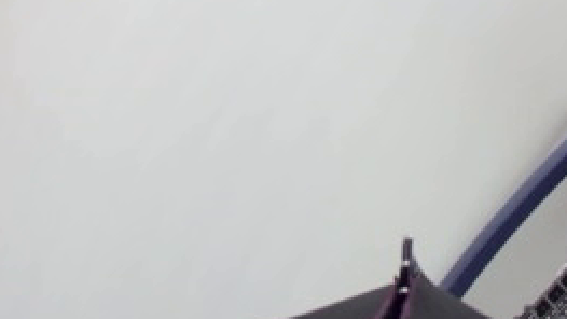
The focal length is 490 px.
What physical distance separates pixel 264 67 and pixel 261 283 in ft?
1.125

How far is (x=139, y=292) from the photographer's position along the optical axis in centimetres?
78.0

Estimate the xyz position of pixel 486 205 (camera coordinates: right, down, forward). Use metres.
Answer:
(0.339, 0.080, 0.770)

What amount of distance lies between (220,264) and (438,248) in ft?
1.181

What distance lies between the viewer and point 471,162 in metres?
0.770

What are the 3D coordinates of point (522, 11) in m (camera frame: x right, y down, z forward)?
(0.415, -0.271, 0.768)

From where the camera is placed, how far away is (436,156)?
77.2 cm

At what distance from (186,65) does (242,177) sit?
20.2 centimetres

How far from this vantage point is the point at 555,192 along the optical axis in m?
0.626

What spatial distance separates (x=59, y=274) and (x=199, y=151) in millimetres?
338

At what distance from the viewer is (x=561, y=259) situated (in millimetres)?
506

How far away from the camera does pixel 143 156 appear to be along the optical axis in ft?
2.556

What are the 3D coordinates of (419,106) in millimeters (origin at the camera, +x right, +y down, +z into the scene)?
(220, -87, 771)

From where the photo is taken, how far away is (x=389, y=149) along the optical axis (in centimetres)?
77.3

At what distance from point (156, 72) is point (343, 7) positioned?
324 mm

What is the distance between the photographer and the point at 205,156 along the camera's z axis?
0.777 m

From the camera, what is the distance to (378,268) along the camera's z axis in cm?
77.3

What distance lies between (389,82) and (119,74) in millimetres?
449
